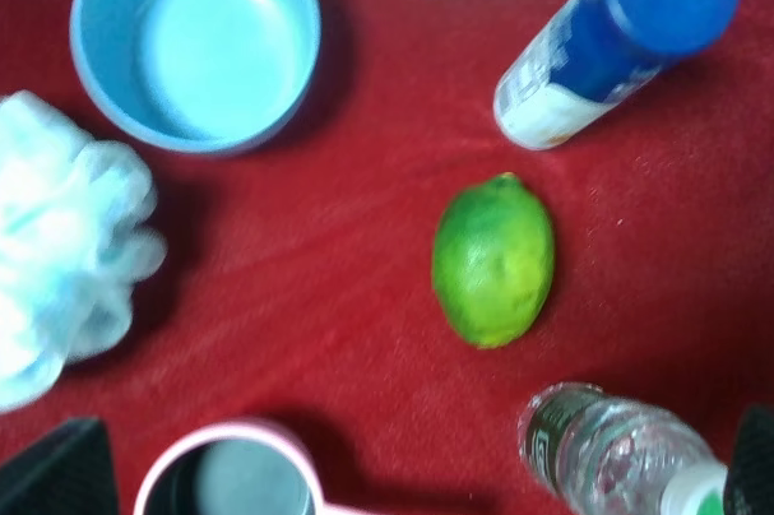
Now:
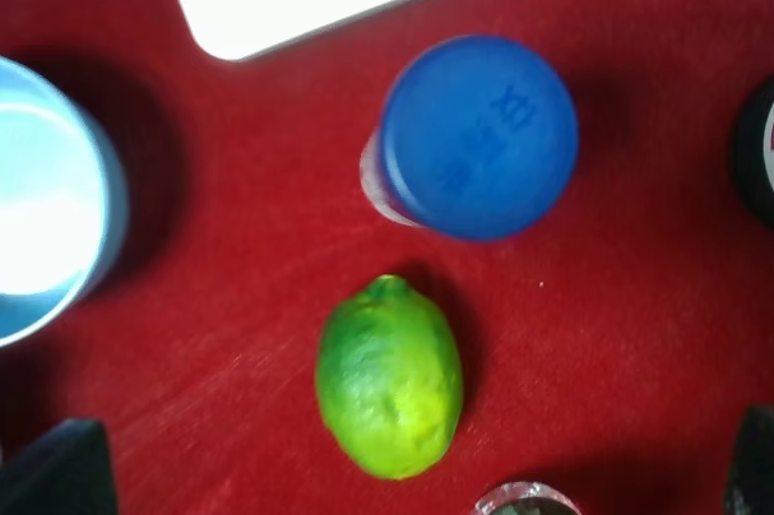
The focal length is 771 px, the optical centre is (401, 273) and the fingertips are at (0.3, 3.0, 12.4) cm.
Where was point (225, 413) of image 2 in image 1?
[342, 274]
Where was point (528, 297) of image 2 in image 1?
[607, 232]
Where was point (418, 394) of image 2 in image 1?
[525, 261]
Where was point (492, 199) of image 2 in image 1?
[676, 25]
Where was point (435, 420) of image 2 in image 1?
[532, 287]
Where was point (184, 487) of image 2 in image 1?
[296, 329]
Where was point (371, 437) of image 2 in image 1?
[479, 290]
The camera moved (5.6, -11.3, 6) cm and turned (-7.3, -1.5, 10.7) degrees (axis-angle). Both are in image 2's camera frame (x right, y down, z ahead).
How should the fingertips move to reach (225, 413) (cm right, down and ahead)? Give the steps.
Same point in image 1: (342, 274)
Lens distortion: small
With the camera's turn undone = (342, 274) rotated by (7.3, 1.5, -10.7) degrees = (354, 185)
Shift in y = 185 - 413 = -228 px
Pixels from centre = 185 - 273 = -88 px
Depth = (focal length * move down - pixels from centre * move ahead) / shift = (771 * (-11.3) - (-88) * 6) / (-228) = (-8712.3 - (-528)) / (-228) = -8184.3 / (-228) = 35.9 cm
Right of the camera = (x - centre x) * depth / focal length = (225 - 401) * 35.9 / 771 = -8.2 cm
Down from the camera = (y - centre y) * depth / focal length = (413 - 273) * 35.9 / 771 = 6.5 cm
From the fingertips = (right, down, depth) - fingertips = (-8.2, 6.5, 35.9) - (0.3, 3.0, 12.4) = (-8.5, 3.5, 23.5) cm
Would closing now pinch that exact spot? no
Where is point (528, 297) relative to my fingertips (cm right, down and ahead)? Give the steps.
Same point in image 1: (607, 232)
Lens distortion: small
With the camera's turn undone = (607, 232) rotated by (7.3, 1.5, -10.7) degrees = (612, 91)
Shift in y = 91 - 297 = -206 px
Pixels from centre = 91 - 273 = -182 px
Depth = (focal length * move down - pixels from centre * move ahead) / shift = (771 * (-11.3) - (-182) * 6) / (-206) = (-8712.3 - (-1092)) / (-206) = -7620.3 / (-206) = 37.0 cm
Right of the camera = (x - centre x) * depth / focal length = (528 - 401) * 37.0 / 771 = 6.1 cm
Down from the camera = (y - centre y) * depth / focal length = (297 - 273) * 37.0 / 771 = 1.2 cm
From the fingertips = (right, down, depth) - fingertips = (6.1, 1.2, 37.0) - (0.3, 3.0, 12.4) = (5.8, -1.8, 24.6) cm
Would closing now pinch that exact spot? no
